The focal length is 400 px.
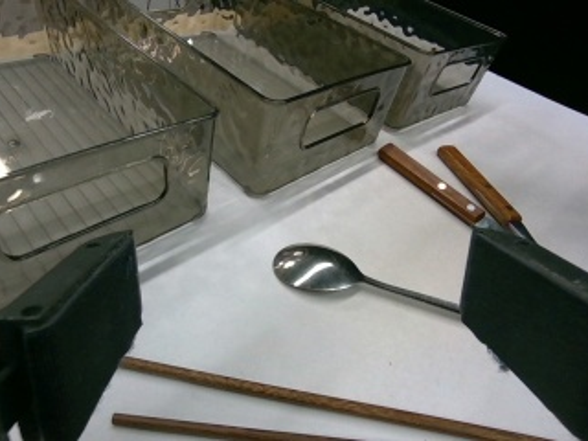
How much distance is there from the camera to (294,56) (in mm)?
414

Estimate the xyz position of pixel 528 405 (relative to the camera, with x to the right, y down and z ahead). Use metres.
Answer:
(0.121, 0.095, 0.212)

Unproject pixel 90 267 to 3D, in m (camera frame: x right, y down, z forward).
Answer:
(-0.038, 0.009, 0.073)

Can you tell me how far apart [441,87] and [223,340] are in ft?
1.051

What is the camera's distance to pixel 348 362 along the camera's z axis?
20.6 centimetres

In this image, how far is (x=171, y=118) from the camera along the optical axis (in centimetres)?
24.7

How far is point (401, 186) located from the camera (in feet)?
1.075

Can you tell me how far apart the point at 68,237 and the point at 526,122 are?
48.6 cm

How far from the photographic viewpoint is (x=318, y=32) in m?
0.383

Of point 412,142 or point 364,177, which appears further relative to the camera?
point 412,142

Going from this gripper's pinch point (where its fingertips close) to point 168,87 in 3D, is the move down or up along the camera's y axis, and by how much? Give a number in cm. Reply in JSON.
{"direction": "up", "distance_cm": 8.8}

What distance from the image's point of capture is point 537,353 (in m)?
0.078

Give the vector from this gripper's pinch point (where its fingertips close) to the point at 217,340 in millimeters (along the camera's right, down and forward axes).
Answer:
(-41, 53, 85)

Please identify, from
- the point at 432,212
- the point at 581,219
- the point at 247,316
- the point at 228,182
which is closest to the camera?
the point at 247,316

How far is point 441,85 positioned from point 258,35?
0.677 ft

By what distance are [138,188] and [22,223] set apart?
0.068 meters

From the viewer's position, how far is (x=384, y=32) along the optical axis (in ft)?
1.173

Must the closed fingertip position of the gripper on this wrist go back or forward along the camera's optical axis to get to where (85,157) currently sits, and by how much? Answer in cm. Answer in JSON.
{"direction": "forward", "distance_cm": 5.1}

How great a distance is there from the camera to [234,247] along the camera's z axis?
0.804 ft

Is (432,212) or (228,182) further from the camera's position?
(432,212)

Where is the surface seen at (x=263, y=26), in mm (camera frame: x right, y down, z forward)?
(-34, -214, 437)

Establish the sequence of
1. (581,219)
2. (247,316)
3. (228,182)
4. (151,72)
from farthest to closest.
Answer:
(581,219) > (228,182) > (151,72) > (247,316)

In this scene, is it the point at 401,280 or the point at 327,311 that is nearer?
the point at 327,311

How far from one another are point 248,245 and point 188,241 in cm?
3.7

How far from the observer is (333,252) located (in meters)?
0.254

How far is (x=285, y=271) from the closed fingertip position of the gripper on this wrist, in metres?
0.127

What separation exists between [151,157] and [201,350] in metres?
0.098
